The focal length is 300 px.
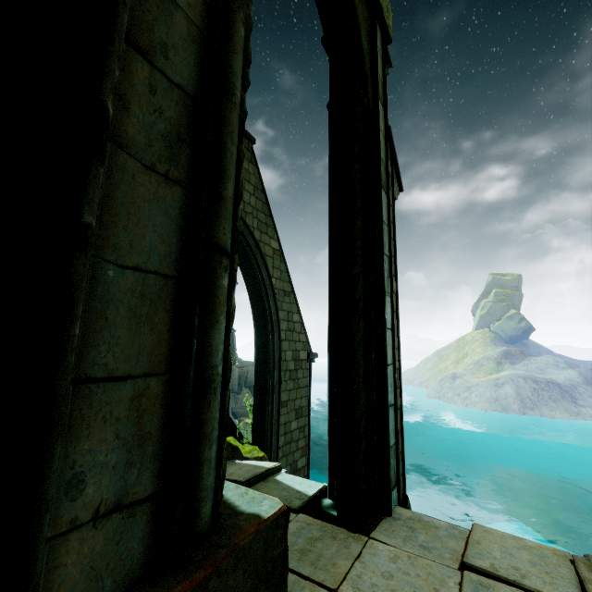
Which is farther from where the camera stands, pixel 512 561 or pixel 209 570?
pixel 512 561

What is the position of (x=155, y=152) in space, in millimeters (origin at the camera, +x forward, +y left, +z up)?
(1170, 554, 569)

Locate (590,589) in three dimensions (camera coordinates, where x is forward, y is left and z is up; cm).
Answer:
(228, -227, -226)

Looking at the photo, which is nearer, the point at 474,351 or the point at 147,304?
the point at 147,304

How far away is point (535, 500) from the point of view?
84.2 ft

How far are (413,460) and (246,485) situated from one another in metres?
36.4

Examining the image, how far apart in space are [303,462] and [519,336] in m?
66.5

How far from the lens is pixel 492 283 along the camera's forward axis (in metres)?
68.6

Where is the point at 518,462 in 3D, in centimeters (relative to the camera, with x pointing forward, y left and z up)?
(2941, -2210, -1659)

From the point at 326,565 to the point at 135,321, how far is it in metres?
2.77

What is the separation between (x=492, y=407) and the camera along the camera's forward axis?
121 ft

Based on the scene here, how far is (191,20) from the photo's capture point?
4.54 feet

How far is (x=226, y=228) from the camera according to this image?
1489mm

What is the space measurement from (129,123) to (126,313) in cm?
70

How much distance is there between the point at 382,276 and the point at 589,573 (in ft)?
10.5

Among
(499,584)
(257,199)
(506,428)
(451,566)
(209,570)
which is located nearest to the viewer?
(209,570)

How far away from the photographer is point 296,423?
9.14m

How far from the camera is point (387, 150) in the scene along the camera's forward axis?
180 inches

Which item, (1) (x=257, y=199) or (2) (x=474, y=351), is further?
(2) (x=474, y=351)

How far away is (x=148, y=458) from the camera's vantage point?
3.45 ft

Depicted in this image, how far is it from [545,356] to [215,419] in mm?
58187

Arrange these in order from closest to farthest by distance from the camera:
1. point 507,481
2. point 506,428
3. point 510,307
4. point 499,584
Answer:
point 499,584 < point 507,481 < point 506,428 < point 510,307

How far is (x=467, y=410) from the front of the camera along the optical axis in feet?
127
